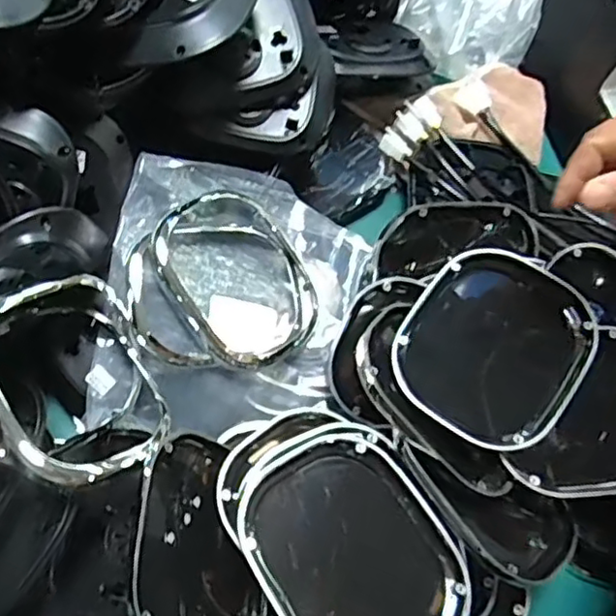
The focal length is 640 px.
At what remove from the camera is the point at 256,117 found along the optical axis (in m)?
0.535

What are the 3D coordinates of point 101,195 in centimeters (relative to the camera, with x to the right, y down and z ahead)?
(-15.9, -8.7, 48.0)

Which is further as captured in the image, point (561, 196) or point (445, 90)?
point (445, 90)

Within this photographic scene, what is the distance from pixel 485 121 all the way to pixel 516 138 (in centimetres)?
3.4

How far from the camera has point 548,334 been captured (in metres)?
0.517

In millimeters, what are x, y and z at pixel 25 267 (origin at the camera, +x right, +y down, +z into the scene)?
(-190, -27, 412)

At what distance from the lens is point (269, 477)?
16.65 inches

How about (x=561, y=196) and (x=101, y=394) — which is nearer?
(x=561, y=196)

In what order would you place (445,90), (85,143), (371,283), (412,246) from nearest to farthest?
1. (85,143)
2. (371,283)
3. (412,246)
4. (445,90)

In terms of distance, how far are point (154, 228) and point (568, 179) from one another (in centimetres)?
28.6

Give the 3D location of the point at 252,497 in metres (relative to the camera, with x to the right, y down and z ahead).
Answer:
(-0.036, 0.122, 0.408)

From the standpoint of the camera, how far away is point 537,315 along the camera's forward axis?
1.682 feet

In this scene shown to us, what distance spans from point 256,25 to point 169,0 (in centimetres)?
8.2

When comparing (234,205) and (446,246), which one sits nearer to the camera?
(234,205)

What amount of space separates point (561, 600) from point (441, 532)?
0.579 ft

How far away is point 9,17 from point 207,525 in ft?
1.181

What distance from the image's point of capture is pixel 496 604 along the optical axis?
0.459m

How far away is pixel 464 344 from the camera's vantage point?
0.522 metres

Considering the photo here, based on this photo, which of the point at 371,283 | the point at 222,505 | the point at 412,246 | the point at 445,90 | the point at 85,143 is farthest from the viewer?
the point at 445,90

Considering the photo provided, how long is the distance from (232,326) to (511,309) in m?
0.213

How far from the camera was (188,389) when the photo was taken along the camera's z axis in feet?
1.574

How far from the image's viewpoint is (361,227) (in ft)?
2.219

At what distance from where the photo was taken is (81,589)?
402 mm
